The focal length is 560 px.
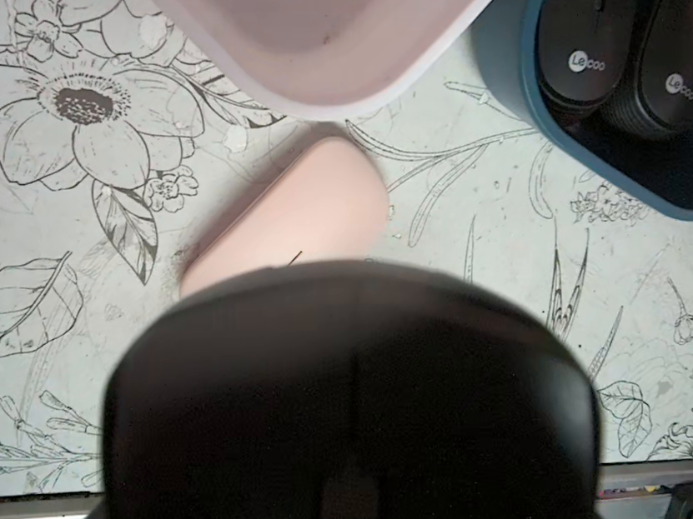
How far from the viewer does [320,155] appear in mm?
259

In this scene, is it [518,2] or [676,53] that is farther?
[676,53]

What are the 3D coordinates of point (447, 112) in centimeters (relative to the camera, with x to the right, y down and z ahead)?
(5.2, -7.3, 28.5)

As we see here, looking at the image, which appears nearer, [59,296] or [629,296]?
[59,296]

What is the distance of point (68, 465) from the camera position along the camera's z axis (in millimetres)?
295

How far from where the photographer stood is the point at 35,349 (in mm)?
269

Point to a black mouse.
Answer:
(352, 399)

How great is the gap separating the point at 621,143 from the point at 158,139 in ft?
0.771

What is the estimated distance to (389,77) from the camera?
0.209 metres

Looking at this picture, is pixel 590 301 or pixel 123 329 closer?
pixel 123 329

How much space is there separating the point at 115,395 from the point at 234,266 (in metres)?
0.197

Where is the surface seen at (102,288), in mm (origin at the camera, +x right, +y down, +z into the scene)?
(-115, 11, 268)

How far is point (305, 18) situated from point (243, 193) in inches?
3.26

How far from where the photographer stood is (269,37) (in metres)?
0.244

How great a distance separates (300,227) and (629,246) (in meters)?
0.217

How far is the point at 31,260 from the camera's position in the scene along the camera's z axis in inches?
10.01

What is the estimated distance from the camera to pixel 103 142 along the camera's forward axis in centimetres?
24.4

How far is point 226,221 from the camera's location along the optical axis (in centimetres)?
27.3
